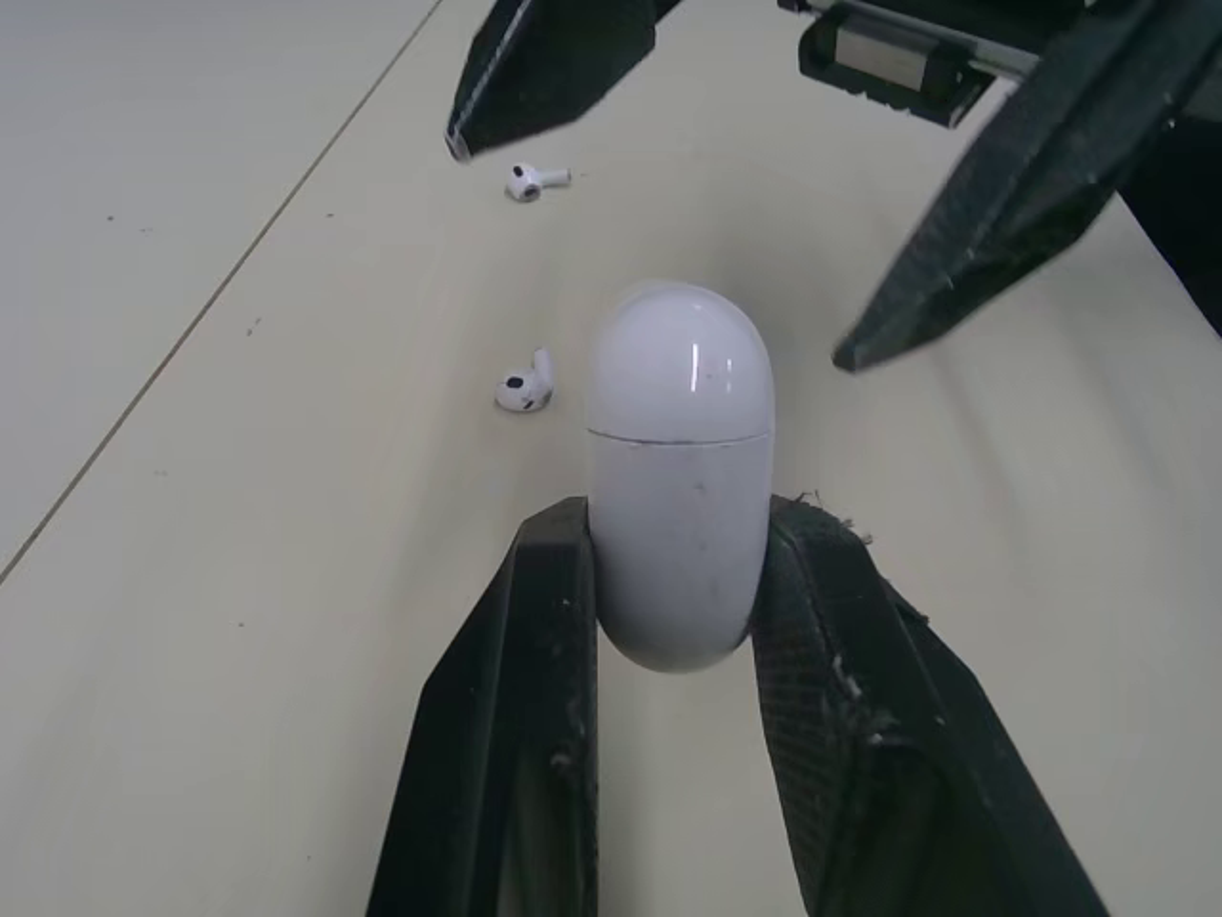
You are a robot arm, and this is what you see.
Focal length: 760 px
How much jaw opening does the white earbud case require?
1.9 centimeters
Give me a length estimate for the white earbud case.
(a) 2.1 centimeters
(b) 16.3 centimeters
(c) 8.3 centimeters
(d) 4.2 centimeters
d
